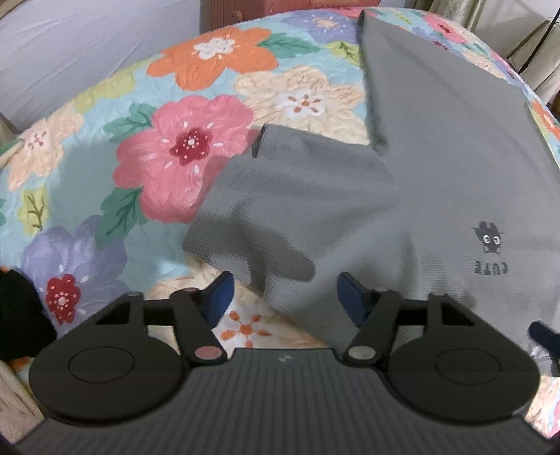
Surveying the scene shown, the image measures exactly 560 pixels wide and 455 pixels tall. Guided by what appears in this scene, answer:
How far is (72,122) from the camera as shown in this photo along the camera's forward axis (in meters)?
0.227

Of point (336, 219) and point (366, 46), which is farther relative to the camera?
point (366, 46)

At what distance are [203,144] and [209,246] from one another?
101 millimetres

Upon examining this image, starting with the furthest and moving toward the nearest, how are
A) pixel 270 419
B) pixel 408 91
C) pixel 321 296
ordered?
pixel 408 91 > pixel 321 296 > pixel 270 419

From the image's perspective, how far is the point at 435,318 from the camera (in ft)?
0.233

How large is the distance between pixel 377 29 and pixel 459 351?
52.9cm

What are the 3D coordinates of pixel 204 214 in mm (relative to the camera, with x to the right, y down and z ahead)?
(-64, -7, 203)

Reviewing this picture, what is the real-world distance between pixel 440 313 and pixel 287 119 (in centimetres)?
23.1

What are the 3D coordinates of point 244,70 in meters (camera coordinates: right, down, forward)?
(-0.048, -0.184, 0.278)

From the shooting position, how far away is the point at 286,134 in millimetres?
242

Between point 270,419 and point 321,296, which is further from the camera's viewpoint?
point 321,296

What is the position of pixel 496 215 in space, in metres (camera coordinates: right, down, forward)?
(0.262, -0.008, 0.244)

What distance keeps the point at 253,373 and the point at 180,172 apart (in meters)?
0.204

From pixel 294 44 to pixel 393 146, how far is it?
0.675ft

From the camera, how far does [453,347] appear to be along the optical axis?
56 millimetres

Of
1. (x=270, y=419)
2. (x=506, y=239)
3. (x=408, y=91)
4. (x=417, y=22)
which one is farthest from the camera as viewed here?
(x=417, y=22)

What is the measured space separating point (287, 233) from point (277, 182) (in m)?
0.046

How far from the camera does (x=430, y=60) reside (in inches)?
14.25

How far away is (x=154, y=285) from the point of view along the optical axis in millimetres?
185

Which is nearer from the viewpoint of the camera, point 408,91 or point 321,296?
point 321,296

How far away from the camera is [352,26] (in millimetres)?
360

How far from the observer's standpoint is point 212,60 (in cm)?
28.0

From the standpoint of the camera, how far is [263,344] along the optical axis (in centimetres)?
17.9
